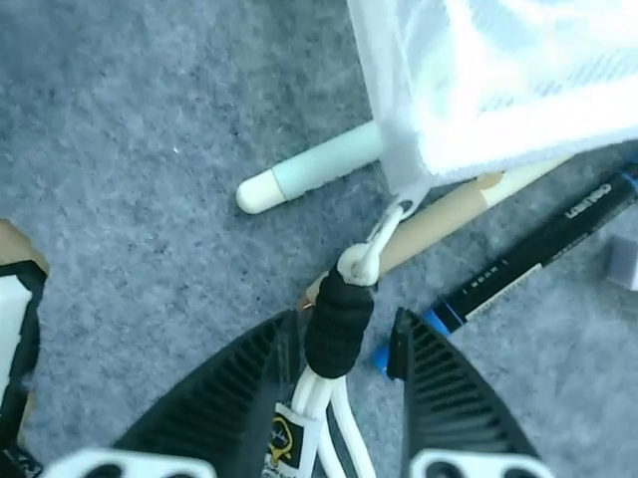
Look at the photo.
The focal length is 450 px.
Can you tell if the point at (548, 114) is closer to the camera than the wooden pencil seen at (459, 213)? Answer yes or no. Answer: yes
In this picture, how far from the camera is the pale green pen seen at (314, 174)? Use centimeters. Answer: 13.8 centimeters or so.
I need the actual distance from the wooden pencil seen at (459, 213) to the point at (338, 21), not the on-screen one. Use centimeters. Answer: Around 7.3 centimeters.
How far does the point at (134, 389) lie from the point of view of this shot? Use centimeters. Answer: Close to 15.4 centimeters.
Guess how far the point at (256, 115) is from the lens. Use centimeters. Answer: That's 14.7 centimeters.
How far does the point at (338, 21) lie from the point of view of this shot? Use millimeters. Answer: Maybe 145 millimeters.
